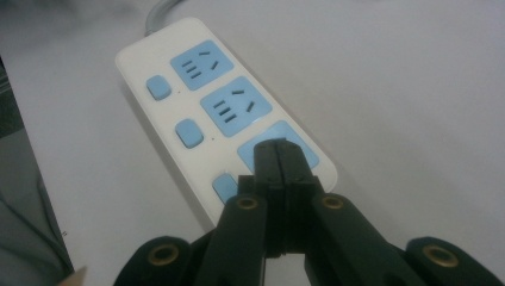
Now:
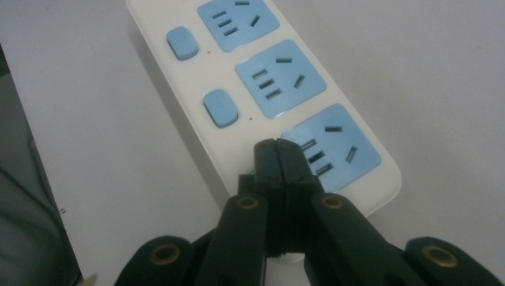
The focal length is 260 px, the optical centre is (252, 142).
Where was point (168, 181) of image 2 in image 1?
[153, 200]
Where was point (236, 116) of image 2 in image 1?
[201, 138]
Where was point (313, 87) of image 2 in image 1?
[262, 110]
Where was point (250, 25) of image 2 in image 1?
[211, 69]
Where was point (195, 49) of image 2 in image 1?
[169, 91]
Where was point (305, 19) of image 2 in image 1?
[261, 60]
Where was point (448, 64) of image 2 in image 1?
[381, 82]
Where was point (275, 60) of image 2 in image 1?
[231, 92]
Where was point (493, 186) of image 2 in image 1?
[429, 176]
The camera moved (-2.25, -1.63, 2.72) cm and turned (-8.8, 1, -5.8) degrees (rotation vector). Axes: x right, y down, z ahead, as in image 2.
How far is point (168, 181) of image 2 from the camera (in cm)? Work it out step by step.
Same point in image 1: (153, 200)
Lens distortion: small
With the camera's turn undone = (153, 200) rotated by (8.8, -1, 5.8) degrees = (146, 149)
Parallax in y = 149 - 181 = -32 px
Pixels from centre = 149 - 142 = 7 px
Depth = (focal length * move down - pixels from centre * move ahead) / parallax = (260 * (-1.63) - 7 * 2.72) / (-32) = (-423.8 - 19.04) / (-32) = -442.84 / (-32) = 13.8 cm
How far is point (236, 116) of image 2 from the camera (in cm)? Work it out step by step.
Same point in image 1: (201, 138)
Lens distortion: small
With the camera's turn undone = (201, 138) rotated by (8.8, -1, 5.8) degrees = (198, 92)
Parallax in x = 198 - 236 = -38 px
Pixels from centre = 198 - 252 = -54 px
Depth = (focal length * move right - pixels from centre * move ahead) / parallax = (260 * (-2.25) - (-54) * 2.72) / (-38) = (-585 - (-146.88)) / (-38) = -438.12 / (-38) = 11.5 cm
